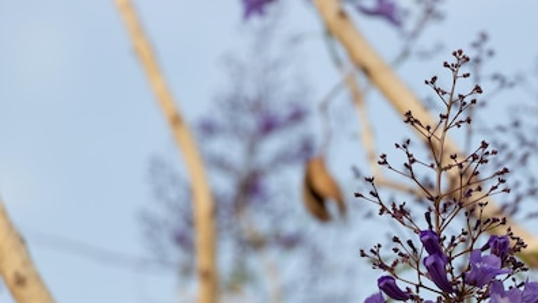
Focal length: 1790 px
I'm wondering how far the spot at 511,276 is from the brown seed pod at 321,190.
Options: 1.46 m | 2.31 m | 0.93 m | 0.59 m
0.59 m

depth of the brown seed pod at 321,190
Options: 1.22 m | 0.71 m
1.22 m

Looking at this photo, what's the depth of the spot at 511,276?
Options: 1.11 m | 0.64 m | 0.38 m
0.64 m

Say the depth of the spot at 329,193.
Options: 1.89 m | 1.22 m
1.22 m

